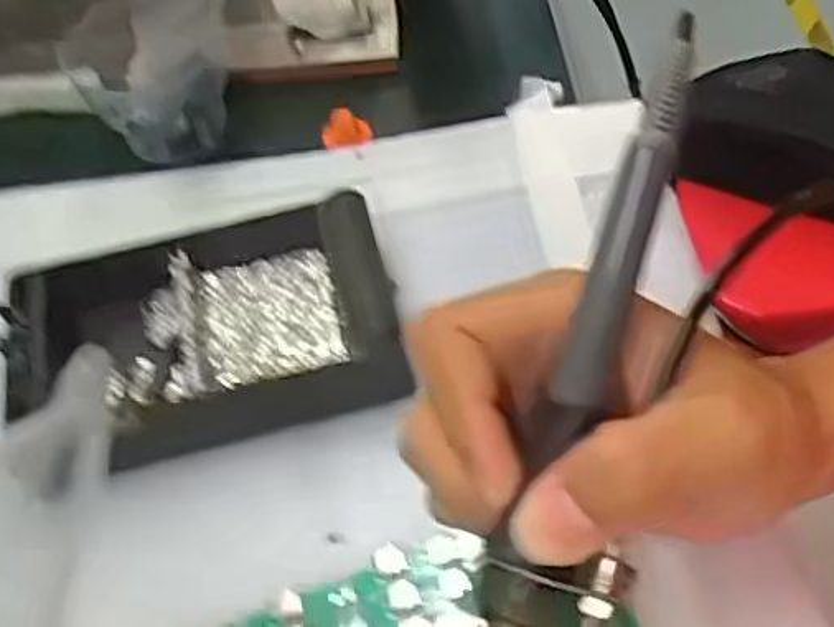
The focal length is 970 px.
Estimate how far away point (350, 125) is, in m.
0.404
